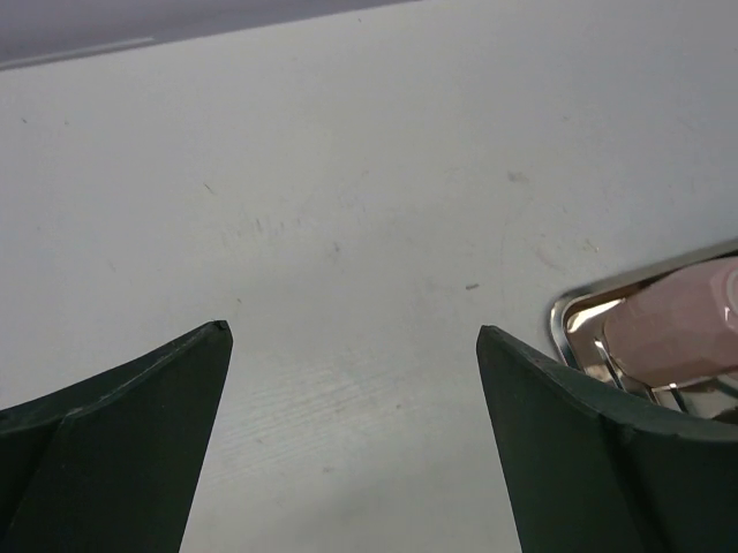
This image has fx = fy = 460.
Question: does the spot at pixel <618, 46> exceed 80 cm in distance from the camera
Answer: No.

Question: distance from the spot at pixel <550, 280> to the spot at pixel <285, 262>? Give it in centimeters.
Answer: About 23.7 cm.

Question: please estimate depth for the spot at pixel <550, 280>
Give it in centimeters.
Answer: About 40.7 cm.

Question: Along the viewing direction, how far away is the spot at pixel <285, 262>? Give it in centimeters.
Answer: About 39.6 cm.

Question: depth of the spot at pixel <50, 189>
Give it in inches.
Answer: About 15.9 in.

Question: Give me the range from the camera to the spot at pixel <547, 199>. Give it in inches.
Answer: About 17.3 in.

